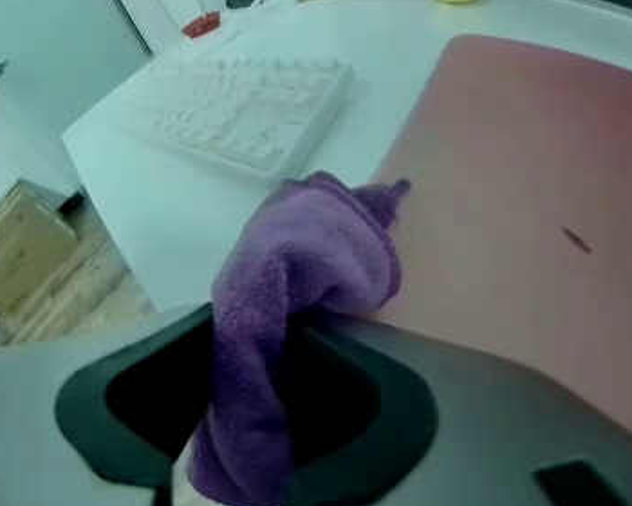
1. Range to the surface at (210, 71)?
24.4 centimeters
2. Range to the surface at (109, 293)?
106.3 centimeters
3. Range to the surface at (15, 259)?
99.5 centimeters
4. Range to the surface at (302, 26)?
32.1 centimeters
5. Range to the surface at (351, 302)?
11.6 centimeters
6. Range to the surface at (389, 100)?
20.7 centimeters
